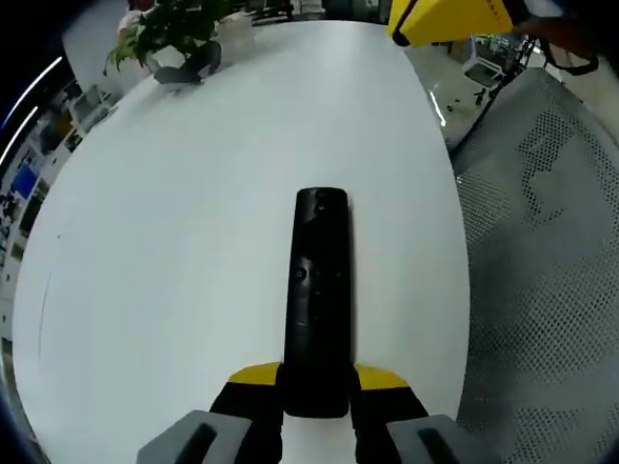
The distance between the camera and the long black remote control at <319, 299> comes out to 116 millimetres.
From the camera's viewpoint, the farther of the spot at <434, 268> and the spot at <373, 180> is the spot at <373, 180>.
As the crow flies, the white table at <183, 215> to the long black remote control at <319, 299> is 147 millimetres.
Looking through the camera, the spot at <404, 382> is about 72 millimetres away.
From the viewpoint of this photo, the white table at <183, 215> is 181 millimetres away.
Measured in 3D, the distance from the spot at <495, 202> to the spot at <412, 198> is 81 millimetres.
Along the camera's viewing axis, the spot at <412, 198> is 169 millimetres out.
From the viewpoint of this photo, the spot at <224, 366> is 119 millimetres away.
